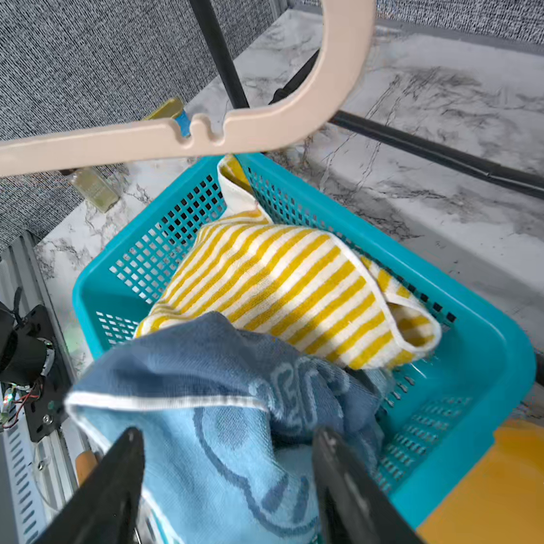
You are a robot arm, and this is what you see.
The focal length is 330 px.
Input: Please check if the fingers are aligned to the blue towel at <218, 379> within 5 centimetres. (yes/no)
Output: no
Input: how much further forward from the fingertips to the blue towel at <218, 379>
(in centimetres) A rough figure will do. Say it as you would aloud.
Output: ten centimetres
